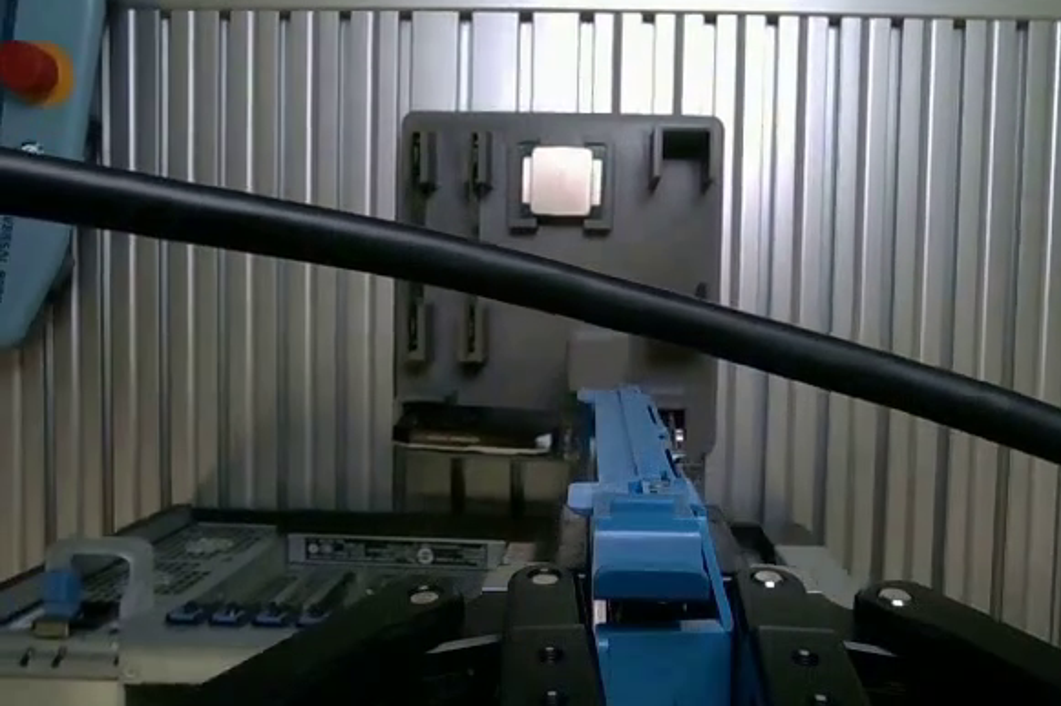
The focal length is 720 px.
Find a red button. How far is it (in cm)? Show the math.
Position in the image: (33, 77)
Endpoints: (30, 42), (30, 97)
Size in pixels = 97 - 42 = 55 px
Real size ≈ 3.1 cm
Depth = focal length * real size / size in pixels = 720 * 3.1 / 55 = 40.6 cm
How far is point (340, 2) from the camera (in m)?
0.467
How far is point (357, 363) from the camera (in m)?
0.475
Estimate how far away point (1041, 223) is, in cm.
46.6
